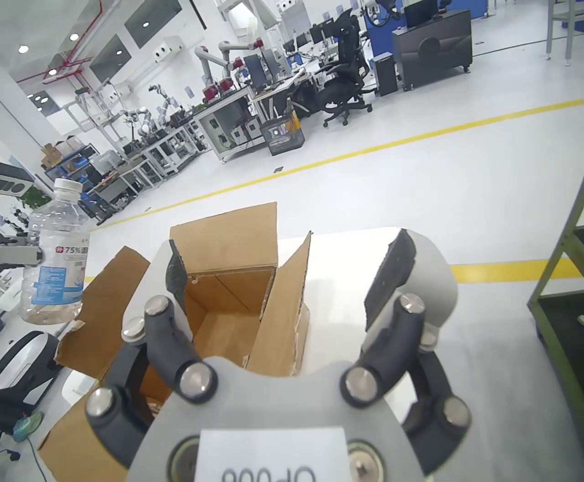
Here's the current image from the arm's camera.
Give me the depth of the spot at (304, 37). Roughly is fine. 16 feet
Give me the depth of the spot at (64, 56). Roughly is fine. 17 feet
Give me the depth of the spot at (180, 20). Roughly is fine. 17 feet
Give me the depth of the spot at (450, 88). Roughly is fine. 8 feet
